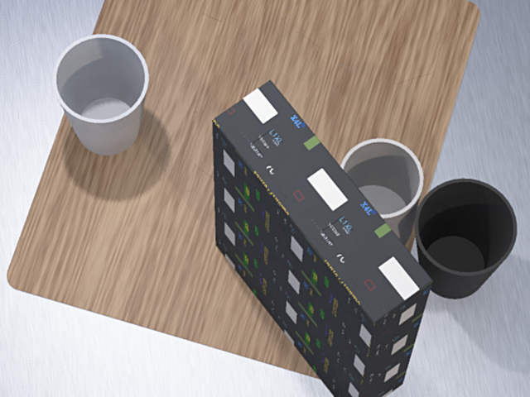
Q: distance from camera to the cup at x=463, y=235 (m)? Digits only.
A: 1.89
Q: between the box at x=314, y=248 and the point at x=95, y=54 which is further from camera
A: point at x=95, y=54
Q: I'd like to know the distance between the box at x=314, y=248 and the cup at x=463, y=235. Give it in m. Digits only.
A: 0.34
Q: how far the point at x=505, y=224 from the point at x=70, y=67
Give it in m. Digits only.
A: 0.39
